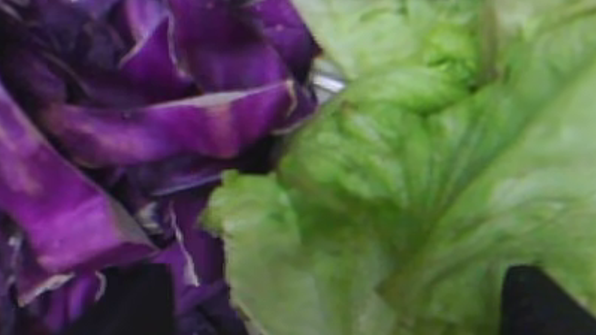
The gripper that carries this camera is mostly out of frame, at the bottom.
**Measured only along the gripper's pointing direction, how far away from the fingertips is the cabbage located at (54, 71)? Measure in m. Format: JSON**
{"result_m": 0.039}

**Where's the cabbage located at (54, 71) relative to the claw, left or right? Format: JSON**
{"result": "left"}

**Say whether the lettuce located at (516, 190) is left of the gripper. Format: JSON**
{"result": false}

